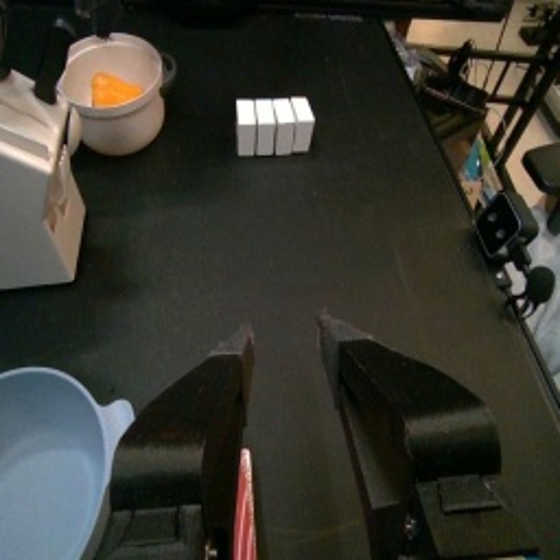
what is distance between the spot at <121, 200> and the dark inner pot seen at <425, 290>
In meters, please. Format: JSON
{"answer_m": null}
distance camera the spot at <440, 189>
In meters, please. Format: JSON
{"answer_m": 0.446}
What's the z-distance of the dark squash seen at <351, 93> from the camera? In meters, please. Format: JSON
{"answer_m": null}
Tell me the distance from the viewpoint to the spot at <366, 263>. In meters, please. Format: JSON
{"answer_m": 0.384}
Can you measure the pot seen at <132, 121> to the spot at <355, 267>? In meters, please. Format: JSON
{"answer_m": 0.283}
